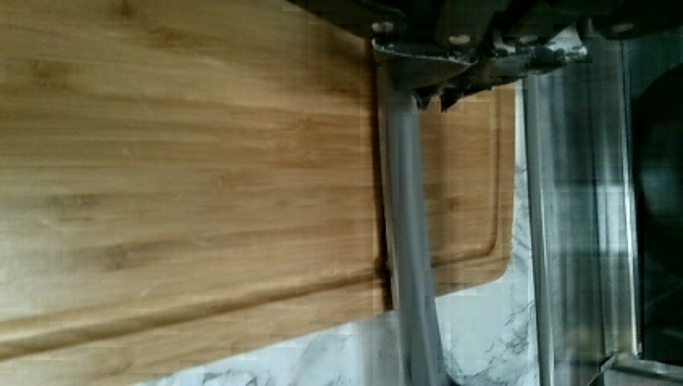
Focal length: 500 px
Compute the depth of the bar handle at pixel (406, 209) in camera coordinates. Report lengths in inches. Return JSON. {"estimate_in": 8.0}
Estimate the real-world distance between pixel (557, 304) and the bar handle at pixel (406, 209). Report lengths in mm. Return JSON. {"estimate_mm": 185}
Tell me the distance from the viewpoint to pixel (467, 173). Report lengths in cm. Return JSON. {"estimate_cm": 25.9}
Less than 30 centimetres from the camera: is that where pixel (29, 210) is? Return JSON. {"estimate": true}
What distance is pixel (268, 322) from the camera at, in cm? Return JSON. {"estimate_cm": 17.8}
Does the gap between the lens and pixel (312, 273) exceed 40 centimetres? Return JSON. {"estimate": false}
